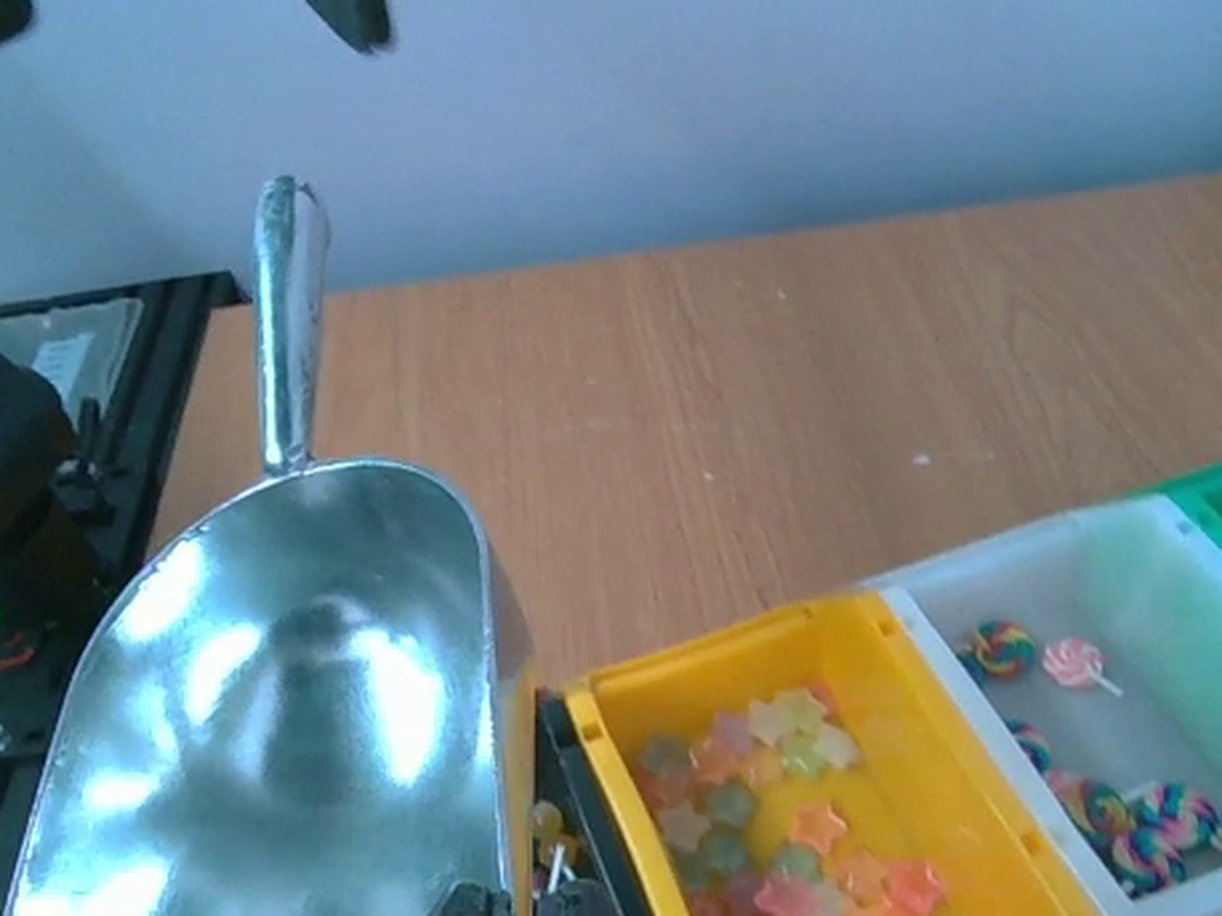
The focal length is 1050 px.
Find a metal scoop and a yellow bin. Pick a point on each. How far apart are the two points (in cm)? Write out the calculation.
Metal scoop: pixel (291, 749), depth ≈ 14.6 cm
Yellow bin: pixel (930, 800), depth ≈ 37.0 cm
Offset in the image plane ≈ 18.6 cm
Depth offset = 37.0 - 14.6 = 22.4 cm
Distance = √(offset in the image plane² + depth offset²) = √(18.6² + 22.4²) = 29.1 cm
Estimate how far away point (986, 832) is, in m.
0.33
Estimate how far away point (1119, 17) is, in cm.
63.6
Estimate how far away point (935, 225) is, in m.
0.66
